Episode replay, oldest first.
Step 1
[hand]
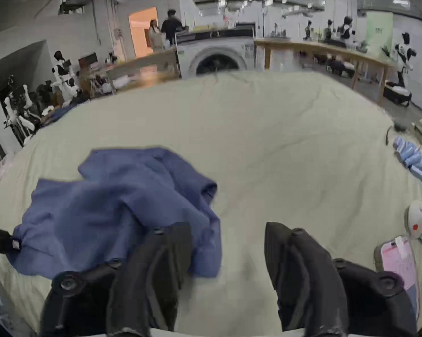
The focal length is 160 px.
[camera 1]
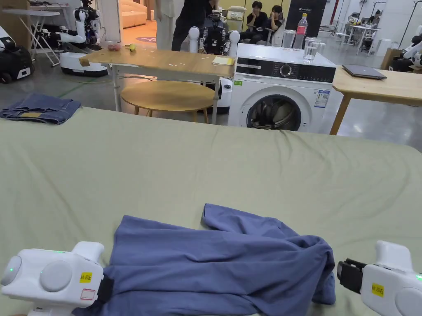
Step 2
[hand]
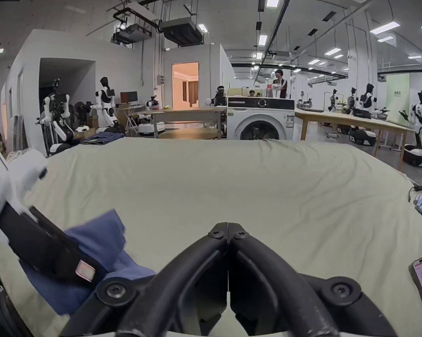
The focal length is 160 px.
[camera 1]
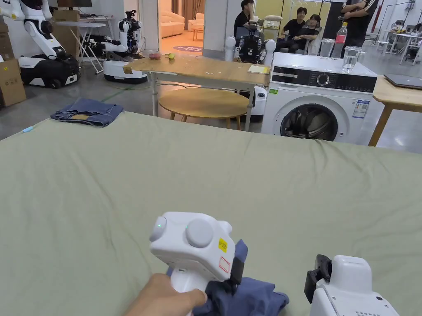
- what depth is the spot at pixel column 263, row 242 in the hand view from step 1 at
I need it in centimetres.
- Close to 18.0 centimeters.
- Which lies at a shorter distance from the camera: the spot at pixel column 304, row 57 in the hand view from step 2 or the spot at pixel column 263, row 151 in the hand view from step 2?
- It looks like the spot at pixel column 263, row 151 in the hand view from step 2 is nearer.
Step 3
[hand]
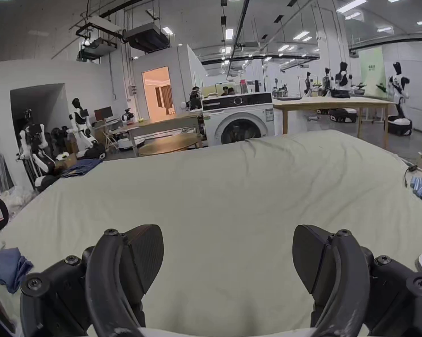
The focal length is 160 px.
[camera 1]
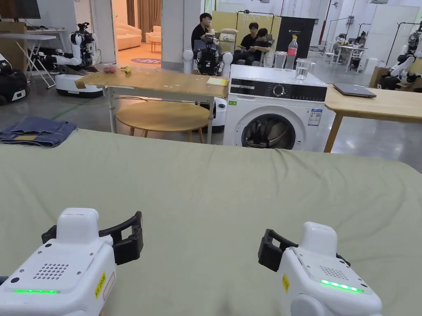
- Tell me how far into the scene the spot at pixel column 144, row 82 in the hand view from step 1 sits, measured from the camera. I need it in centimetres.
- 151.9 centimeters, roughly.
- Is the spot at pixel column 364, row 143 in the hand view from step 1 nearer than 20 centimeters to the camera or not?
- no
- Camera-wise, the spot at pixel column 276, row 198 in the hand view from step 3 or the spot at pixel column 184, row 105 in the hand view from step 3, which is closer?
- The spot at pixel column 276, row 198 in the hand view from step 3 is closest.
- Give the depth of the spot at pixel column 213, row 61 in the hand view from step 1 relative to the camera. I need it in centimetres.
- 106.0 centimeters.
